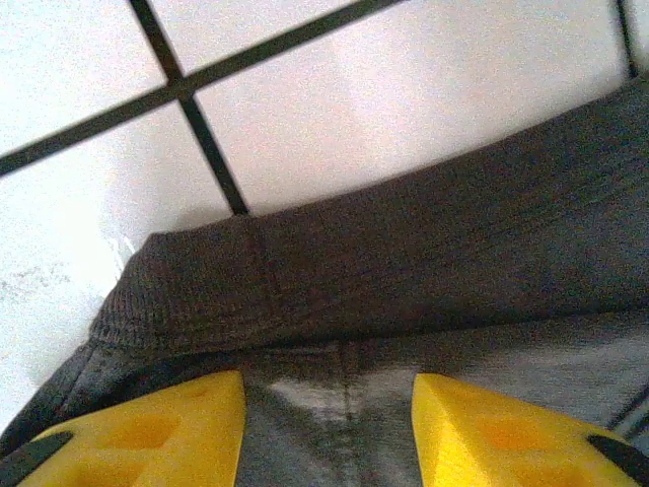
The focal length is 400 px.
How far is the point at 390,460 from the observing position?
0.101 m

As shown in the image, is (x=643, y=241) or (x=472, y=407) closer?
(x=472, y=407)

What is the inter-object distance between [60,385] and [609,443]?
0.333ft

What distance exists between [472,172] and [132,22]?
82 millimetres

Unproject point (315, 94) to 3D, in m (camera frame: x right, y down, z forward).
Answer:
(-0.002, -0.034, 0.090)

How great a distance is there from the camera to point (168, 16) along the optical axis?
0.271ft

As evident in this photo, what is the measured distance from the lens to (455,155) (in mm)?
97

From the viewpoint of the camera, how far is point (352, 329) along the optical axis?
9.4 cm

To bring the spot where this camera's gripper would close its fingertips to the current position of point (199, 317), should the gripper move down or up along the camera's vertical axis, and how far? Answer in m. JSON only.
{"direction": "up", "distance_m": 0.019}

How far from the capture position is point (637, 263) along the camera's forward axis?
101 millimetres

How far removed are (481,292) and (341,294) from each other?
3.5cm

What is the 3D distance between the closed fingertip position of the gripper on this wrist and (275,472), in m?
0.027

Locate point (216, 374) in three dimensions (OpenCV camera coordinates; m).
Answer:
(-0.023, 0.028, 0.088)

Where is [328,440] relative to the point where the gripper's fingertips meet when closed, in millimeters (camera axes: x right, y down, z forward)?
(0, 13, 4)

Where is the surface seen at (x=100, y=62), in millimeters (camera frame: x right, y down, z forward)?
(-46, -38, 83)

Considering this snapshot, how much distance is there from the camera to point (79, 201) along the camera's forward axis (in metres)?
0.089

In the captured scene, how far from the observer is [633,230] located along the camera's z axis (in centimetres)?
10.0

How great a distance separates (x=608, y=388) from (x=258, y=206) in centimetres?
10.1

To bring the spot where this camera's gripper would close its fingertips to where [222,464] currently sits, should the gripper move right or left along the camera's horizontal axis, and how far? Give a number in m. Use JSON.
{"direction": "left", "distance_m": 0.021}

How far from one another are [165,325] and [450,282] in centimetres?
6.5

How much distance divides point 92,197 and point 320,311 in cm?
5.7

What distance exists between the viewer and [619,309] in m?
0.103

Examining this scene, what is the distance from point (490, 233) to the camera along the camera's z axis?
9.4cm
